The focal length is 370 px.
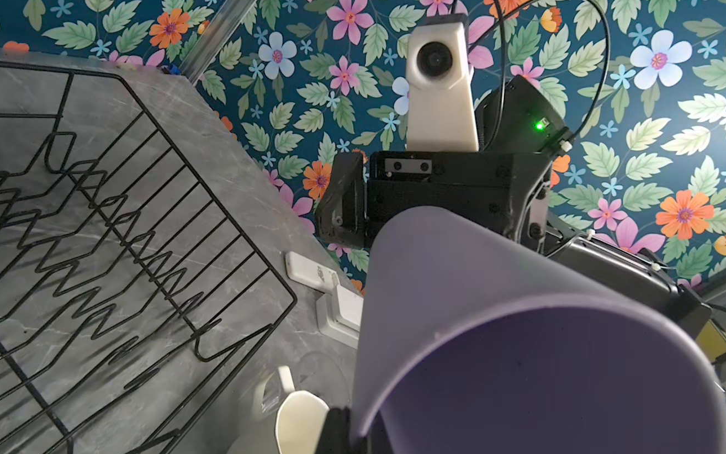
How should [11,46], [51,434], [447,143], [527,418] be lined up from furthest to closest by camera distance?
[11,46] > [51,434] > [447,143] > [527,418]

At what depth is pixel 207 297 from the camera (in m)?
0.50

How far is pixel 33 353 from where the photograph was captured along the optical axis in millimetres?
317

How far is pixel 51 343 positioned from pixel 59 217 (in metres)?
0.14

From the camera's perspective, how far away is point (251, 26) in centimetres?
78.1

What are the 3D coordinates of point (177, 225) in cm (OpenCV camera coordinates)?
(-26.8, -0.3, 52.8)

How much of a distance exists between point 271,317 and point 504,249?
1.682 feet

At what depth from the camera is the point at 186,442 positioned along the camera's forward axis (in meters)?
0.37

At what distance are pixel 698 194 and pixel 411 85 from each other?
71.7 cm

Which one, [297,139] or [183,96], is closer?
[183,96]

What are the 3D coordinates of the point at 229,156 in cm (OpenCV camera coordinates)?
(-27.0, -13.5, 73.8)

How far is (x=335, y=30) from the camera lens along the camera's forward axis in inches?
29.24

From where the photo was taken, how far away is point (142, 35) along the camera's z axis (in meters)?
0.65

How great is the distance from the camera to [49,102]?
0.47 meters

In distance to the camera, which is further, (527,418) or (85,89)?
(85,89)

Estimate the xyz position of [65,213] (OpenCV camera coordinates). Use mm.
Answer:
(-335, -15, 410)

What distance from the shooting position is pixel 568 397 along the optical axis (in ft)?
0.39

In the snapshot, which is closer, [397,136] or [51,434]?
[51,434]

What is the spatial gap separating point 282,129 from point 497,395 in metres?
0.78

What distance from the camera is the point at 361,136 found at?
791 millimetres

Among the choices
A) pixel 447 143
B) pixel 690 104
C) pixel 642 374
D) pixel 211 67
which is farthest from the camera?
pixel 211 67

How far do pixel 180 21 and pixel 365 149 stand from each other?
428mm

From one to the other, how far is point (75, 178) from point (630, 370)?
0.55 meters
